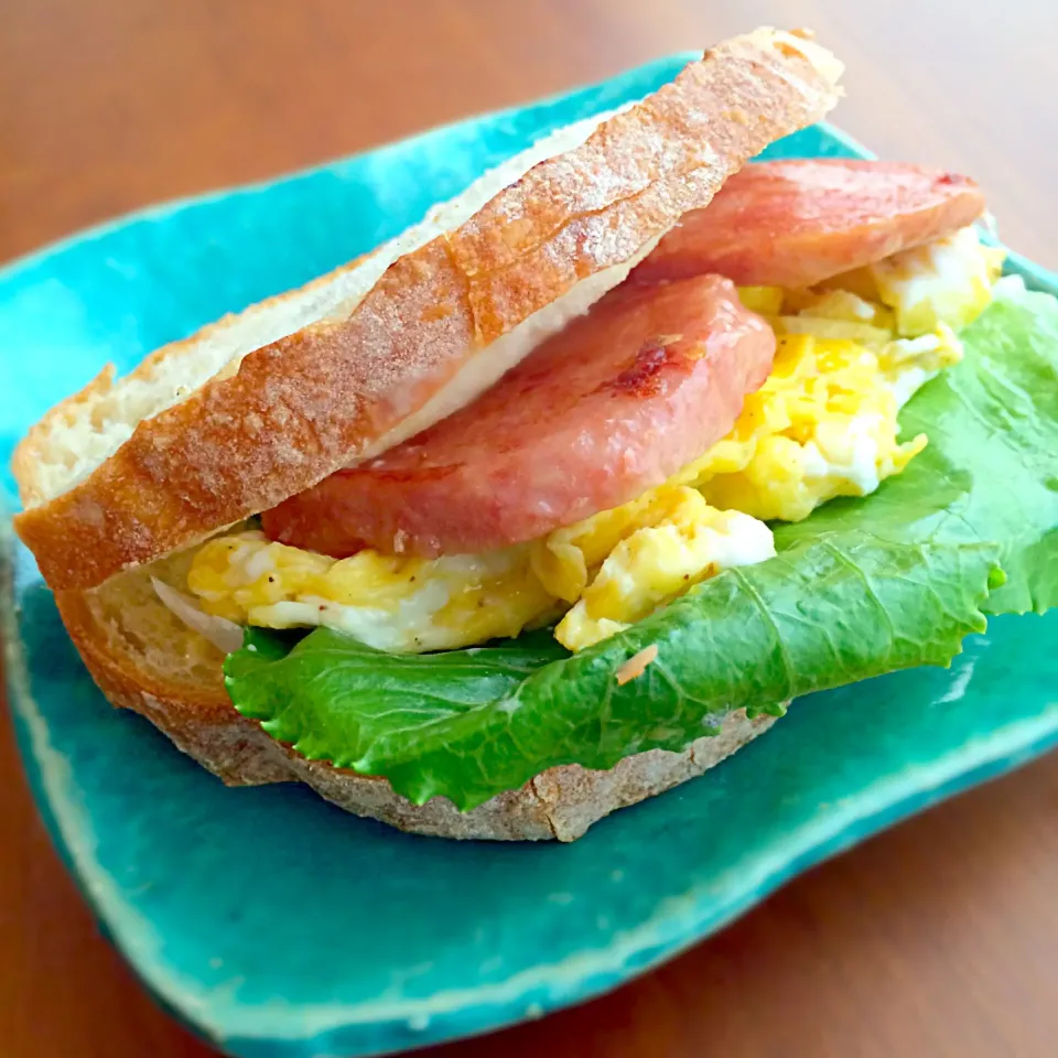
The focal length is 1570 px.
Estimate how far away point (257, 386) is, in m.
0.219
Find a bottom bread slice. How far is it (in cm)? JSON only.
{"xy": [249, 755], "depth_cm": 25.5}
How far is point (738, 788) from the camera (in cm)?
23.9
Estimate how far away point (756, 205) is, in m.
0.258
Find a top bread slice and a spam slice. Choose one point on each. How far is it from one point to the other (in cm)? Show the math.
Top bread slice: at (398, 320), depth ≈ 21.7 cm
Spam slice: at (553, 430), depth ≈ 22.4 cm
Offset across the image ≈ 2.6 cm
Depth offset = 22.4 - 21.7 = 0.7 cm
Total distance = √(offset across the image² + depth offset²) = √(2.6² + 0.7²) = 2.7 cm
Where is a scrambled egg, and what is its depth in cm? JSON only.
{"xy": [672, 520], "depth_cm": 22.4}
